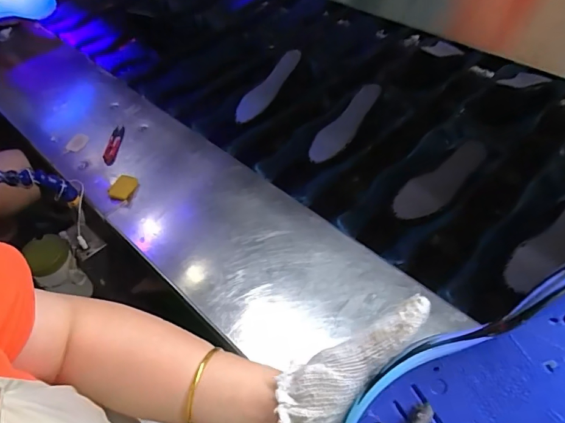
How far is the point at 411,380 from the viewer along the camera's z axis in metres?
0.265

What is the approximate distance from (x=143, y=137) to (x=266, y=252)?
1.208 feet

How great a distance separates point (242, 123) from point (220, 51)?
361 mm

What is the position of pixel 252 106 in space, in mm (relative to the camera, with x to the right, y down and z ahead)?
(-66, -224, 887)

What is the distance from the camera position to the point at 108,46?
1078 mm

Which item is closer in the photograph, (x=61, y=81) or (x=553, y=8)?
(x=553, y=8)

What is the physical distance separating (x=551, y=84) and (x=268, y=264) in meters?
0.719

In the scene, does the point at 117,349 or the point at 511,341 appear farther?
the point at 117,349

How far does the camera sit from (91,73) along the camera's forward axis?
0.947m

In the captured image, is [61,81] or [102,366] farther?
[61,81]

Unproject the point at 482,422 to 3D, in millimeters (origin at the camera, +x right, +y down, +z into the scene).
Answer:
(117, 125, 259)

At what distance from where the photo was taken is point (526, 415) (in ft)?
0.824

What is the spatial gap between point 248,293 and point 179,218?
0.178 metres

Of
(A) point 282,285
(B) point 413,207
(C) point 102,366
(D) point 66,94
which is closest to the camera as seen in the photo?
(C) point 102,366

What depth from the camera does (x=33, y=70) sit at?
3.045 feet

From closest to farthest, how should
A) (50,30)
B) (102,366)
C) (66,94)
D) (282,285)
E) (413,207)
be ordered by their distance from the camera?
(102,366) < (282,285) < (413,207) < (66,94) < (50,30)

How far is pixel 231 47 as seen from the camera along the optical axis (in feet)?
3.682

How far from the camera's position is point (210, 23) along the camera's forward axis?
3.797 feet

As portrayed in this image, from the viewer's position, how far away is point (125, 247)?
695 mm

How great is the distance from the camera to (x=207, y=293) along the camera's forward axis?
57.6 cm

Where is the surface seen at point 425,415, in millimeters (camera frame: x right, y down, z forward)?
(85, 123, 260)

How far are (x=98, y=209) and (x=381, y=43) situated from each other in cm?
84.8

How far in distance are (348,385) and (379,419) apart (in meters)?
0.027
